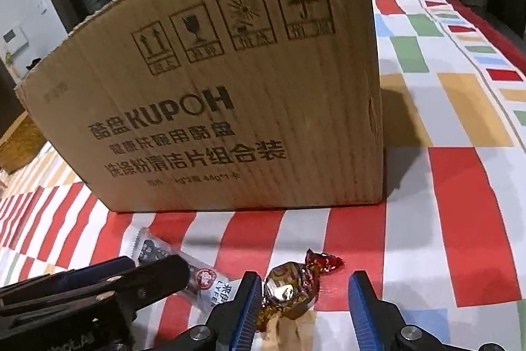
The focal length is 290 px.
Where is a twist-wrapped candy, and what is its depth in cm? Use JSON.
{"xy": [291, 285], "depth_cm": 13.8}
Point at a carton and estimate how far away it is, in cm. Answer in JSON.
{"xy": [226, 83], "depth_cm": 10.8}
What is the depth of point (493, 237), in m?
0.141
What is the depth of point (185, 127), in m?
0.131
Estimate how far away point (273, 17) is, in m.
0.083
